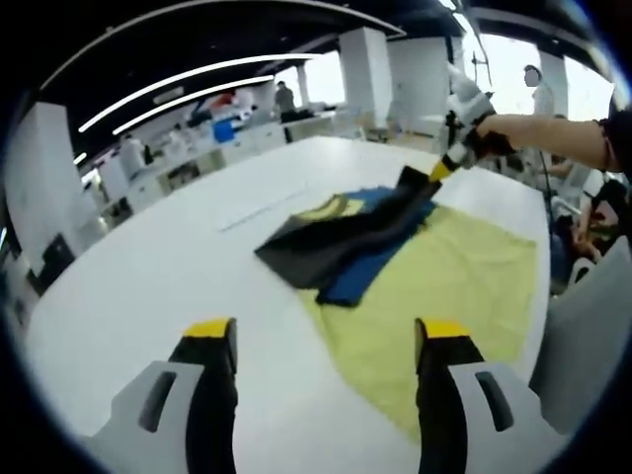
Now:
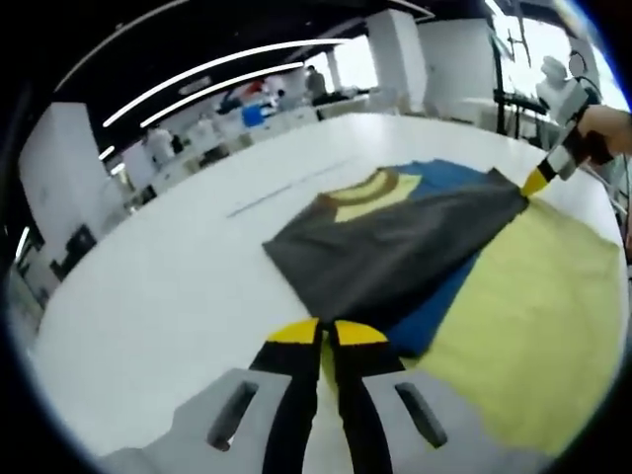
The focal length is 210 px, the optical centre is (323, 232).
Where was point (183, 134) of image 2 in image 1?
[154, 145]
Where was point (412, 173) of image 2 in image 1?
[358, 198]
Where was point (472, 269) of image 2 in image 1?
[389, 261]
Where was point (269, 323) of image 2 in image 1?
[265, 296]
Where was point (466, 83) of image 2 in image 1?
[431, 100]
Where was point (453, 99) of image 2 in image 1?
[417, 115]
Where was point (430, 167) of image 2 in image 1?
[372, 192]
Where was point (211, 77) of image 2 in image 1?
[184, 88]
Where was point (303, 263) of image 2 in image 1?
[283, 261]
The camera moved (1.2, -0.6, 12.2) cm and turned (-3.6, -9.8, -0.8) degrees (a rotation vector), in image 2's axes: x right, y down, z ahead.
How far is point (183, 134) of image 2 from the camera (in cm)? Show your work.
Same point in image 1: (154, 145)
Lens distortion: too large to triangulate
Depth: about 439.6 cm
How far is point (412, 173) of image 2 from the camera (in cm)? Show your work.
Same point in image 1: (358, 198)
Lens distortion: too large to triangulate
Depth: about 30.1 cm
